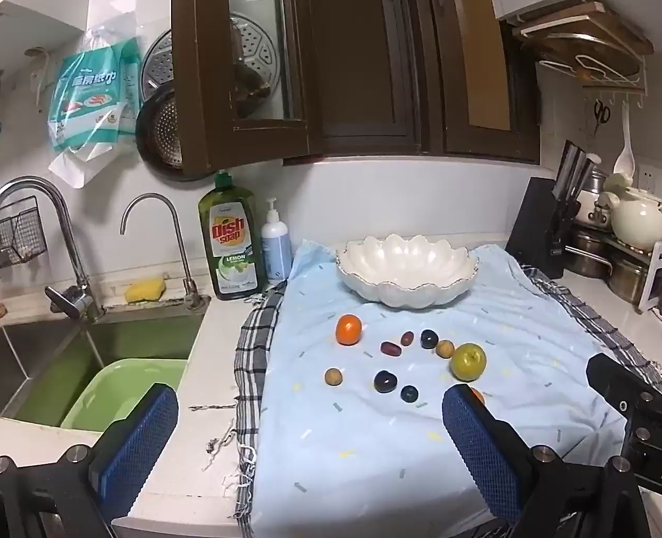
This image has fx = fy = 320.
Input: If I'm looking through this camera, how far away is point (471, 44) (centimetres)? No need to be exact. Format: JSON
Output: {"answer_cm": 68}
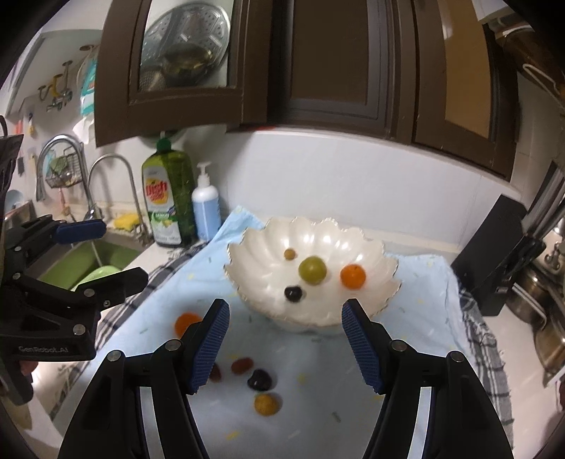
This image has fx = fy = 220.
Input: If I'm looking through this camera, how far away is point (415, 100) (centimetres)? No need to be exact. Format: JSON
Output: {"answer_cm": 35}
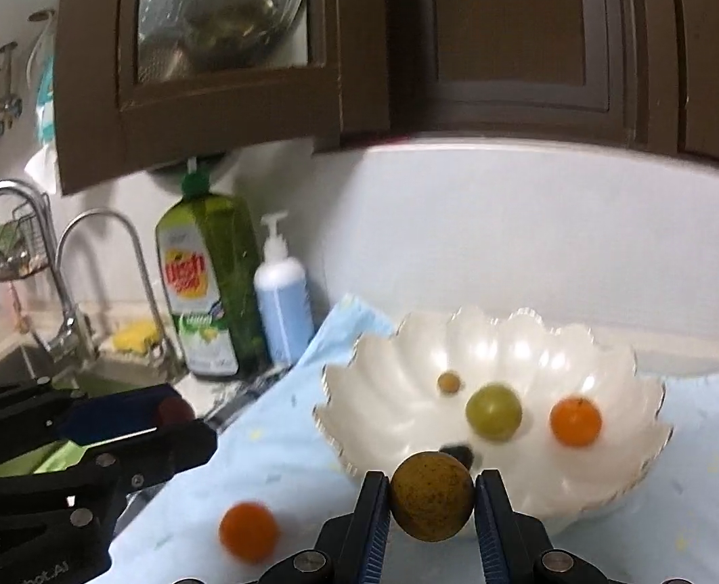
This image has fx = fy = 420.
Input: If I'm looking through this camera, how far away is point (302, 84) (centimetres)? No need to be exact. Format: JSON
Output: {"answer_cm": 38}
